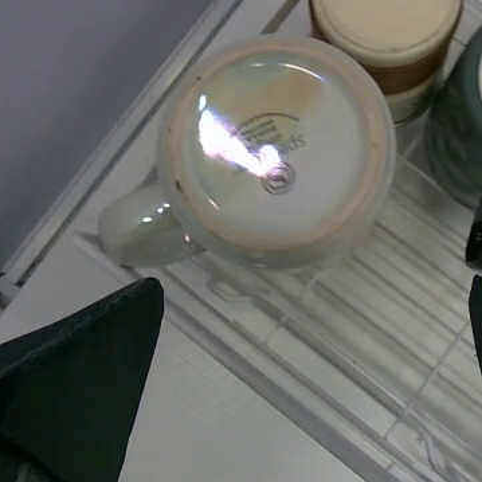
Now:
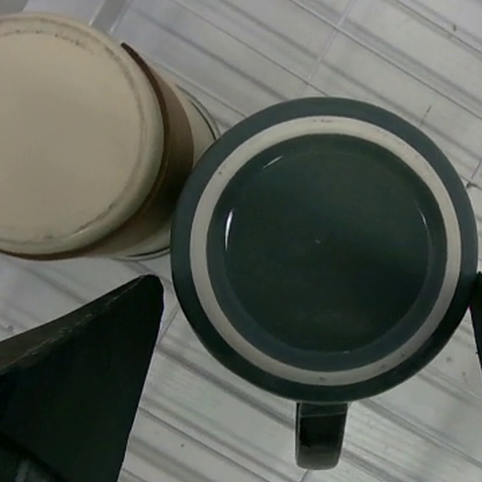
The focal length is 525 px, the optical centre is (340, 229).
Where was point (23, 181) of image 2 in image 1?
[380, 15]
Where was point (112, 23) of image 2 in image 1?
out of view
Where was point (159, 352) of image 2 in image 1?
[356, 221]
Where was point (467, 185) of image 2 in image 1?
out of view
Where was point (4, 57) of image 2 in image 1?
out of view
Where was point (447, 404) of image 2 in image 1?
out of view
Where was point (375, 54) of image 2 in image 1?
out of view
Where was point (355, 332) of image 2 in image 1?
out of view
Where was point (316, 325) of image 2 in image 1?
out of view
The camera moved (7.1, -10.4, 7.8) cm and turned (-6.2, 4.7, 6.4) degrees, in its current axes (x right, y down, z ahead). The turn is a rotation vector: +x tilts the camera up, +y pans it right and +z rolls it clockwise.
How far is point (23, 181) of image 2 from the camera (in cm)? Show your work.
Same point in image 1: (380, 15)
Lens distortion: small
Without the rotation = (380, 15) rotated by (6.2, -4.7, -6.4) degrees = (309, -55)
Parallax in x = 309 − 23 = 286 px
Pixels from centre = 309 − 340 = -31 px
Depth = (focal length × move right − pixels from centre × move ahead) / parallax = (525 × 7.1 − (-31) × 7.8) / 286 = (3727.5 − (-241.8)) / 286 = 3969.3 / 286 = 13.9 cm
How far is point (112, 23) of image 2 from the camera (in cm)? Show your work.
Same point in image 1: out of view, so can't triangulate
Depth by eye ≈ 26.6 cm
